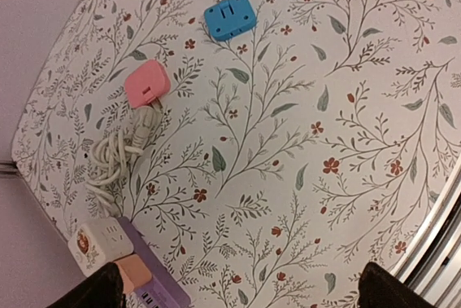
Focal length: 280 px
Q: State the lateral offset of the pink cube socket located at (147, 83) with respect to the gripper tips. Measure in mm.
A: 130 mm left or so.
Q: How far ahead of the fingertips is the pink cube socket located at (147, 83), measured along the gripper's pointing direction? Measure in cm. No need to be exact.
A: Something like 30 cm.
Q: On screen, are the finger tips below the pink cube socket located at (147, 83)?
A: Yes.
